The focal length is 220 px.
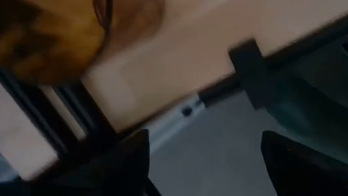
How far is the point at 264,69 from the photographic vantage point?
18.0 centimetres

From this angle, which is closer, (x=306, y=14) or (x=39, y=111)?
(x=306, y=14)

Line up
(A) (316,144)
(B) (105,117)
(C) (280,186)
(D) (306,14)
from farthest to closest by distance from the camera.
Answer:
(B) (105,117) → (A) (316,144) → (D) (306,14) → (C) (280,186)

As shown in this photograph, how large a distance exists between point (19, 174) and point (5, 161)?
0.078ft

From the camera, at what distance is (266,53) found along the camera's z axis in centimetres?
18.2

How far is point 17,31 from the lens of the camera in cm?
10.3

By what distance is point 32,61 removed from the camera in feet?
0.345

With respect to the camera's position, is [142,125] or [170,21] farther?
[142,125]

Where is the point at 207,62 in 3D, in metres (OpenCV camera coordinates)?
(0.030, -0.031, 0.196)

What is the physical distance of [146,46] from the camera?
0.205 meters

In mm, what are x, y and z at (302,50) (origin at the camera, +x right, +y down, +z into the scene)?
(105, -39, 174)

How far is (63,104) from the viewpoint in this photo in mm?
236

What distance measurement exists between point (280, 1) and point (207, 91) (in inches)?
3.70

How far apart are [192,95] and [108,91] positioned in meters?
0.087

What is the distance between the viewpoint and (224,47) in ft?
0.619

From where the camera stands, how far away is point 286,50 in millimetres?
177

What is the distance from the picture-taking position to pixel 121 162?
71 millimetres

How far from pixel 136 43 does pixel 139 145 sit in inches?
5.44

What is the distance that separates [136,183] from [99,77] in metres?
0.161

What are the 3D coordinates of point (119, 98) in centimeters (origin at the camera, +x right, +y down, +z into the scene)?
(-5.4, 0.0, 22.8)

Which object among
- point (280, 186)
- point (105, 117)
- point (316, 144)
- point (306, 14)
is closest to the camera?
point (280, 186)
